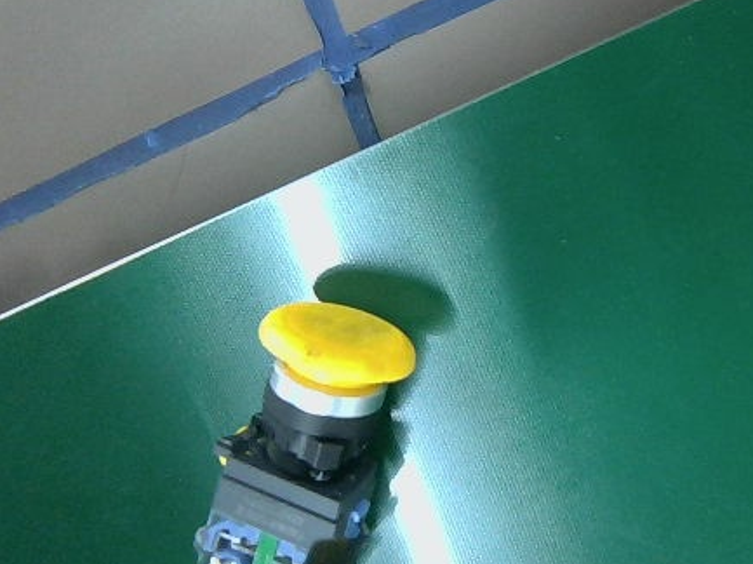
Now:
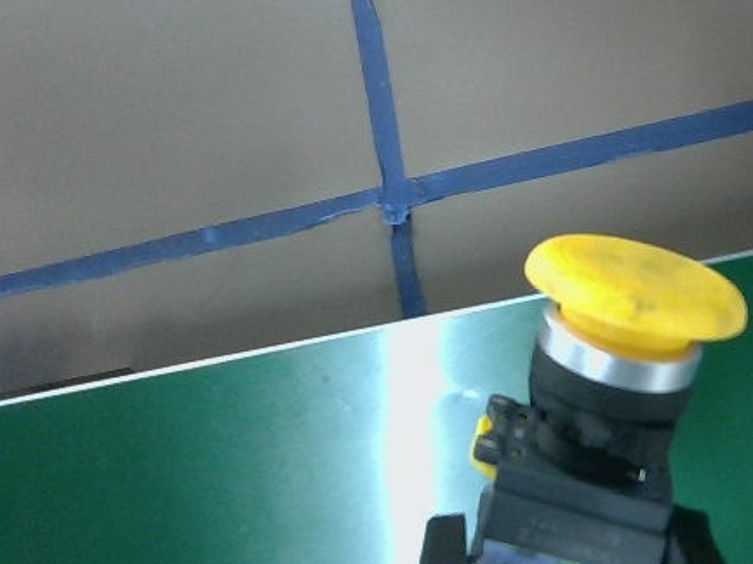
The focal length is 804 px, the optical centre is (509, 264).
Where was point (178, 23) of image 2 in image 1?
out of view
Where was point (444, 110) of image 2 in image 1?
out of view
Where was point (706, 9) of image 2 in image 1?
out of view
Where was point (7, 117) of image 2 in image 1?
out of view
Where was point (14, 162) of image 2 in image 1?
out of view
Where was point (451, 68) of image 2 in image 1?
out of view
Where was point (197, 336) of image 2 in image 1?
hidden
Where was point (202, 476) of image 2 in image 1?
[200, 353]
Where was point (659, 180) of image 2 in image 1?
out of view
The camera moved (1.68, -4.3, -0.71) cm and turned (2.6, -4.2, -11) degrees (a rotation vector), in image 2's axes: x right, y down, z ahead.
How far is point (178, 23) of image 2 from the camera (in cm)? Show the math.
In image 1: out of view, so can't triangulate
Depth ≈ 31.4 cm
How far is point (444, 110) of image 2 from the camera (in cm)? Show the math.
In image 1: out of view, so can't triangulate
Depth ≈ 28.8 cm
